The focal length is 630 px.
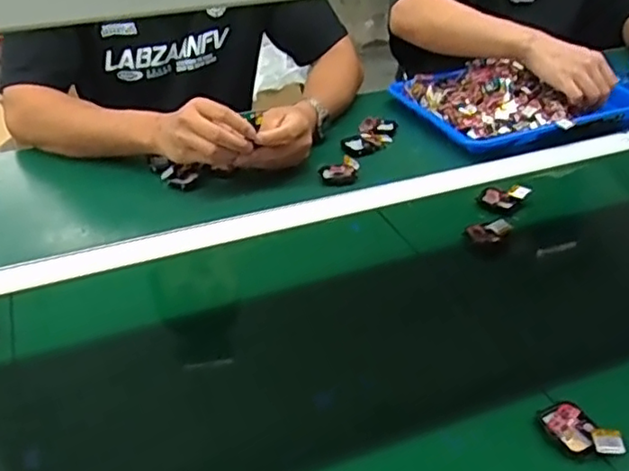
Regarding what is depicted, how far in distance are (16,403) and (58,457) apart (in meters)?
0.111

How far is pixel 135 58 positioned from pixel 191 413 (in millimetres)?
608

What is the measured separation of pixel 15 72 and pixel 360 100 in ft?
1.679

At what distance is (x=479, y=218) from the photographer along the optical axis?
2.452 feet

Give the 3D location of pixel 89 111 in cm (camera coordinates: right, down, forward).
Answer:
(-29.5, -16.2, 82.7)

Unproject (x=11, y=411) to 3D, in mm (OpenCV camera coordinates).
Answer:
(-457, 265, 948)

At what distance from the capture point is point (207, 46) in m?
1.008

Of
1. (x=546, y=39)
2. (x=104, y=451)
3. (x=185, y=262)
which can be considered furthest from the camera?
(x=185, y=262)

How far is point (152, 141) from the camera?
80.8 cm

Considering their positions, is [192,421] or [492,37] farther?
[192,421]

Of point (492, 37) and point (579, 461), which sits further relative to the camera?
point (492, 37)

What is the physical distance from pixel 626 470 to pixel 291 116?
0.538m

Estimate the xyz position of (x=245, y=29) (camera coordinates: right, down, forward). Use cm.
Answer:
(-11.2, -33.4, 101.8)

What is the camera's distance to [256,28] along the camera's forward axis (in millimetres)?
1034

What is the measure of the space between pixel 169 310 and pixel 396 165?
559mm

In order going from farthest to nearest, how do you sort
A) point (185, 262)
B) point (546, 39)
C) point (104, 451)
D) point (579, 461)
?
1. point (185, 262)
2. point (104, 451)
3. point (546, 39)
4. point (579, 461)

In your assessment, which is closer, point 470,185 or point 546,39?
point 470,185

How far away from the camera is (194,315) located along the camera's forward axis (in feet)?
3.926

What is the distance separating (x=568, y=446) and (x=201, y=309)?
2.713ft

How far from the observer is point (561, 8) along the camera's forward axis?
125.4 cm

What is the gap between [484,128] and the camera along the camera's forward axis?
864 millimetres

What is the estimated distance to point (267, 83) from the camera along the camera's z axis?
2.330 m

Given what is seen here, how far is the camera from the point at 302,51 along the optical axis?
1051 mm
